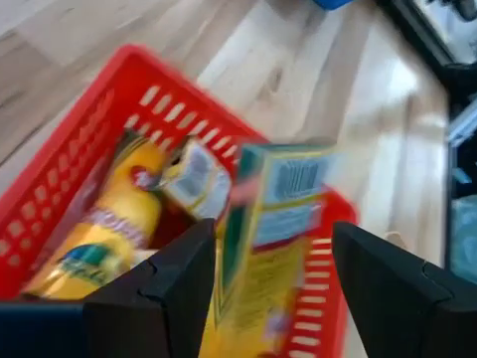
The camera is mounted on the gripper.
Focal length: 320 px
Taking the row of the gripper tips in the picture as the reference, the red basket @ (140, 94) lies above it.
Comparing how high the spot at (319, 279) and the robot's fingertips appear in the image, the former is lower.
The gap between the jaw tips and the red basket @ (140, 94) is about 0.10 metres.
